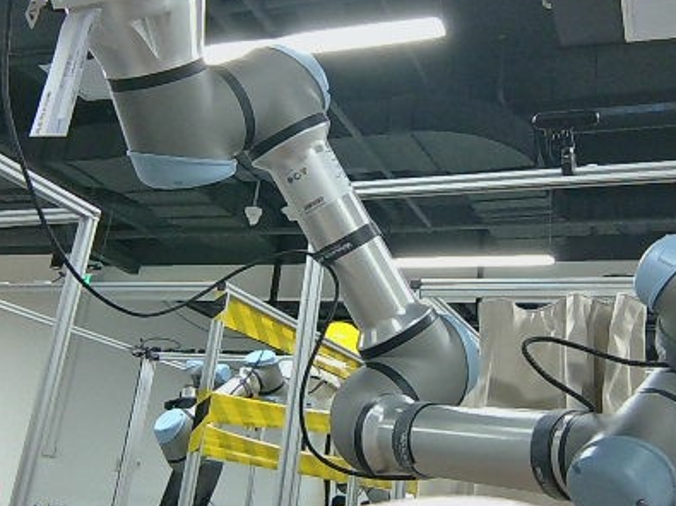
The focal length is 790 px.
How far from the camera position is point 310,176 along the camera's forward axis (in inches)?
38.46

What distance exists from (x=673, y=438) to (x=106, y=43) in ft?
2.20

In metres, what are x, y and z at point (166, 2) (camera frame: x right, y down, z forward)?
(-0.178, -0.262, 0.827)

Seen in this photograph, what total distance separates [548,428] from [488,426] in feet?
0.22

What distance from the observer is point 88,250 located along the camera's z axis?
1.89m

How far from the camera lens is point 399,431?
84.6 centimetres

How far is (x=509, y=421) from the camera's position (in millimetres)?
761

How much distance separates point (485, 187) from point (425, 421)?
0.80 meters

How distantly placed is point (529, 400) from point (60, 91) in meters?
1.53

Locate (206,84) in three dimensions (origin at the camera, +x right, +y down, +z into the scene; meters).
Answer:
(-0.148, -0.190, 0.895)

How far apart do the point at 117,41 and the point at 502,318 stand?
1.50m

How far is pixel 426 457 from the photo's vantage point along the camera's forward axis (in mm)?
819

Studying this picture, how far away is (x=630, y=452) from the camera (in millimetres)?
647

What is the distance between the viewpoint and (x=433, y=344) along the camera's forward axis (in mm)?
939

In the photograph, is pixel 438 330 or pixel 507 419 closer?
pixel 507 419

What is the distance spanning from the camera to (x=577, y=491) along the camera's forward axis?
0.67 m

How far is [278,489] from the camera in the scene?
1.62m

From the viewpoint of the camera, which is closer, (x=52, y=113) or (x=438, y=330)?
(x=52, y=113)

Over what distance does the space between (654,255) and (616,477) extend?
21.1cm

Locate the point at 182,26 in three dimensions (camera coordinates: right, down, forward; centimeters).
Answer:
(-16.8, -24.5, 85.4)
